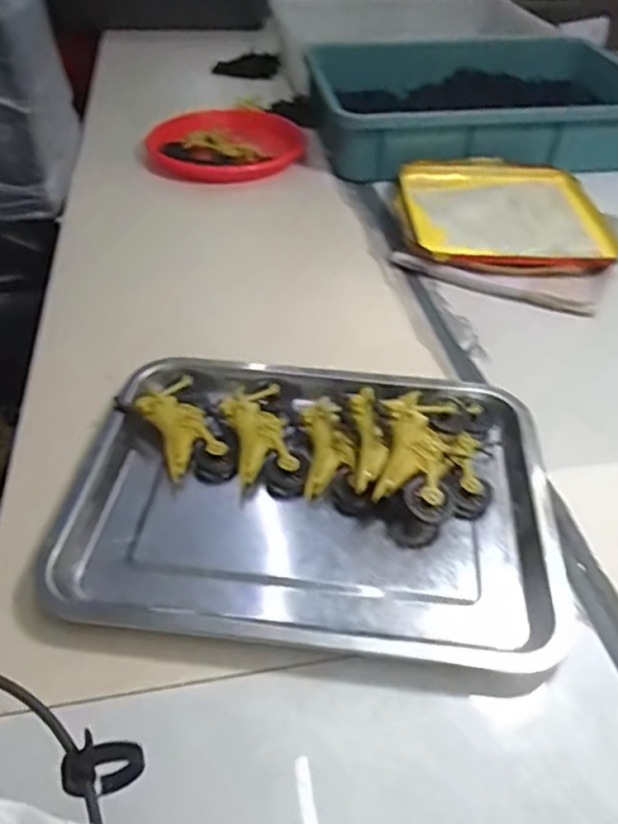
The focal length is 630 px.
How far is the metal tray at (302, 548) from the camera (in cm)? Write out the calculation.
Edge pixels: (40, 545), (575, 606)
Actual size ~ 41.1 cm
Size in the image = sqrt((575 - 40)**2 + (606 - 545)**2) = 538 px
Depth = focal length * actual size / size in the image = 630 * 41.1 / 538 = 48.1 cm
